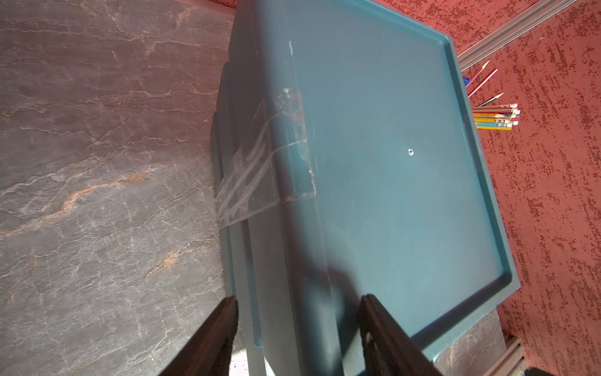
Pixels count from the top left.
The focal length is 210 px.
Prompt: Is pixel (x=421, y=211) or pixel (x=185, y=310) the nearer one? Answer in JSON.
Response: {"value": "pixel (x=421, y=211)"}

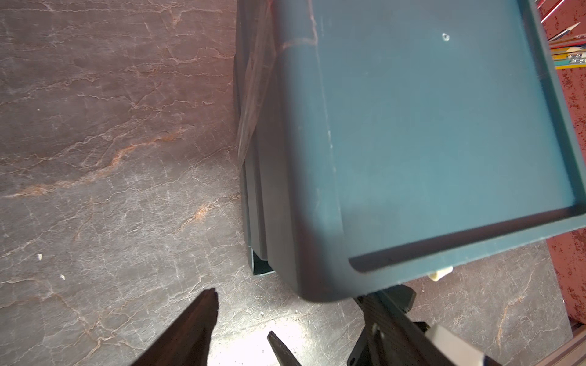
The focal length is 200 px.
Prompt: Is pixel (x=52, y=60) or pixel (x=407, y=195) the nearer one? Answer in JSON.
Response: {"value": "pixel (x=407, y=195)"}

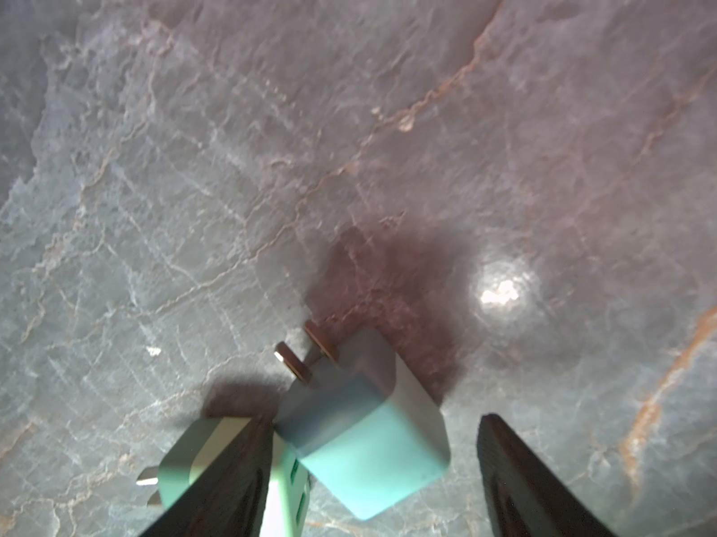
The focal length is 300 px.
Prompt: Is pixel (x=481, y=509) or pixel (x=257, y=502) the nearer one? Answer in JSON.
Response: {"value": "pixel (x=257, y=502)"}

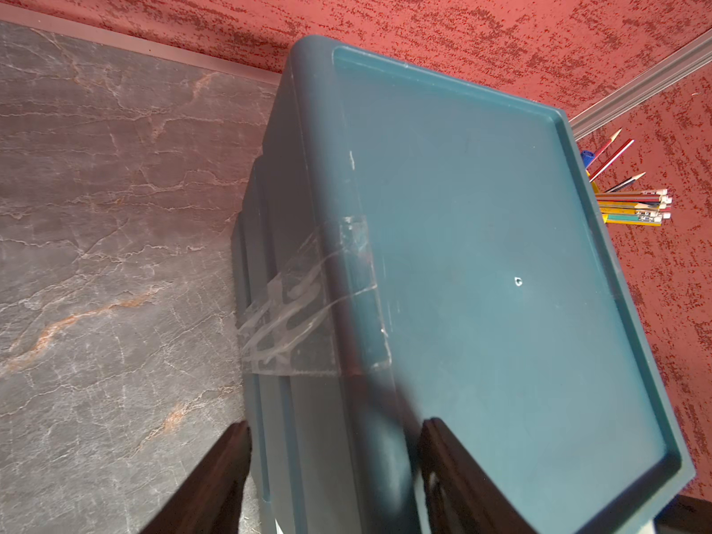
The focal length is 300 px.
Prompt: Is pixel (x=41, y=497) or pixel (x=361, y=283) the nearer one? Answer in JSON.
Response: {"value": "pixel (x=361, y=283)"}

